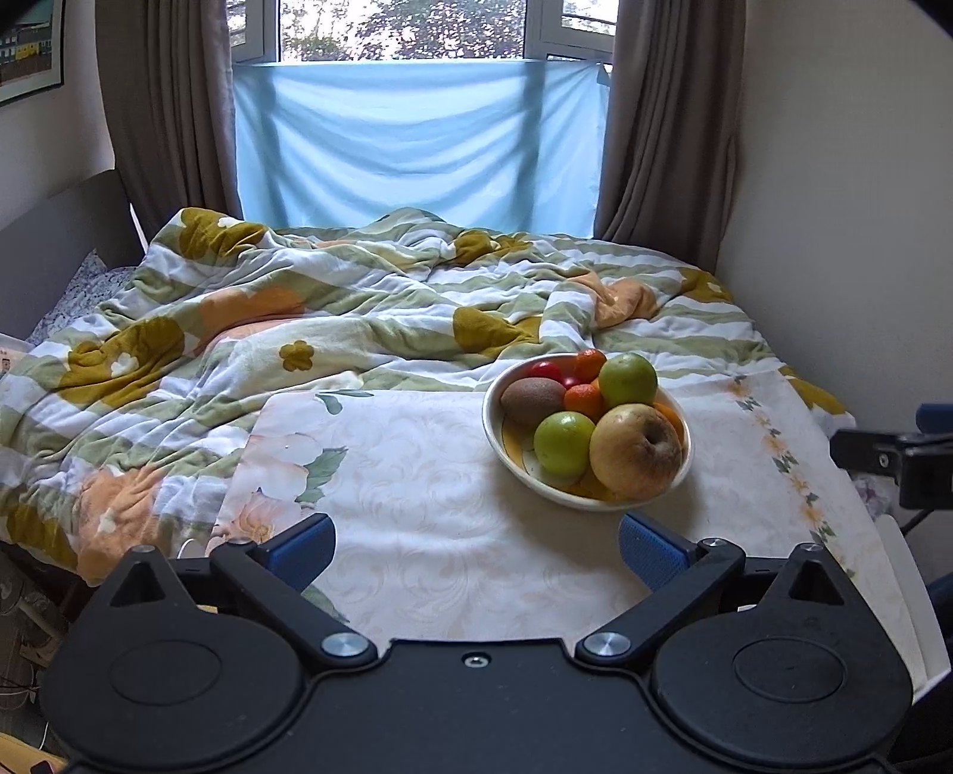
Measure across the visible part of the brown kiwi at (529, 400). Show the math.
Physical size ~ 6.0 cm
Opposite edges: (504, 418), (558, 382)
Size in the image = sqrt((558 - 504)**2 + (418 - 382)**2) = 65 px
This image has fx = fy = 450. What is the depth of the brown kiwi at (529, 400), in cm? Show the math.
Distance = focal length * physical size / size in the image = 450 * 6.0 / 65 = 41.5 cm
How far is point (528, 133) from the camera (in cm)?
129.6
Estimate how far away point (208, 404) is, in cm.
68.7
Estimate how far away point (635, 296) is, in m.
0.979
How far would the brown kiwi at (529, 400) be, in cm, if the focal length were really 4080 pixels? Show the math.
Distance = focal length * physical size / size in the image = 4080 * 6.0 / 65 = 376.6 cm
